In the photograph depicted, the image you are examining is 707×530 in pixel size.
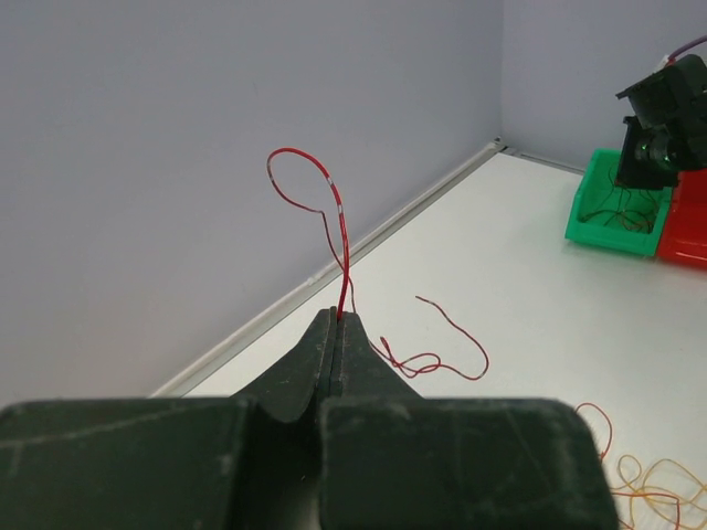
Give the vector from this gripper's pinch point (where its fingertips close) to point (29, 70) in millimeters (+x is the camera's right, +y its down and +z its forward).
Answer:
(-297, -202, 247)

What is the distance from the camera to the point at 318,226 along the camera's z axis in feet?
2.378

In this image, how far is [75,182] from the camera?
0.460 metres

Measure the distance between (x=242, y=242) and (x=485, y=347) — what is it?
0.375 m

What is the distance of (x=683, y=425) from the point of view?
1.512ft

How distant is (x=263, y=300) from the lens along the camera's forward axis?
714 mm

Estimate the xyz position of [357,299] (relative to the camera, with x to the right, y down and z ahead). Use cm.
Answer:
(0.1, 4.6, 69.4)

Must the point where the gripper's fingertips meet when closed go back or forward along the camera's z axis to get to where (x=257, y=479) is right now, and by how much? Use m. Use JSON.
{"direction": "back", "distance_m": 0.104}

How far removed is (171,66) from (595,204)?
2.209 feet

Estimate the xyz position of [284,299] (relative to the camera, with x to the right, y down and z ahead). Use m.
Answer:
(-0.122, 0.048, 0.731)

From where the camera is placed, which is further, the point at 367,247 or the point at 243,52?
the point at 367,247

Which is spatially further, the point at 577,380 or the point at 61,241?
the point at 577,380

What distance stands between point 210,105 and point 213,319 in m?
0.312

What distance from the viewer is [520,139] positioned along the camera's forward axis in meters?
0.947

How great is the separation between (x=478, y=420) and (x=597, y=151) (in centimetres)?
81.5

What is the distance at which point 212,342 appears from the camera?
0.680 m

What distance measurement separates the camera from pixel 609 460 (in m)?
0.450

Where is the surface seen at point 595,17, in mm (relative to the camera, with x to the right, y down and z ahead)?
(396, -421, 708)

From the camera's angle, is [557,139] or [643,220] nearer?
[643,220]

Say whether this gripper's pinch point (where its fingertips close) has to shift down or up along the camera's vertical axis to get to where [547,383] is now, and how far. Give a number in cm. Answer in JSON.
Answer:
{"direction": "down", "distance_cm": 12.2}

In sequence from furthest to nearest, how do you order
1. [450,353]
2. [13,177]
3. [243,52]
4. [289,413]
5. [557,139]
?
[557,139] > [450,353] > [243,52] > [13,177] > [289,413]

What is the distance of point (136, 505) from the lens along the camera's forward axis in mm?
29

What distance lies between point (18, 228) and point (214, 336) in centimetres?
30.5

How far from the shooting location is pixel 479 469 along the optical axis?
3.0cm

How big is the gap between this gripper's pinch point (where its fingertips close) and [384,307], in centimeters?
52.5

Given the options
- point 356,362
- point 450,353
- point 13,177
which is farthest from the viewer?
point 450,353

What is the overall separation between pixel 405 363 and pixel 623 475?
10.61 inches
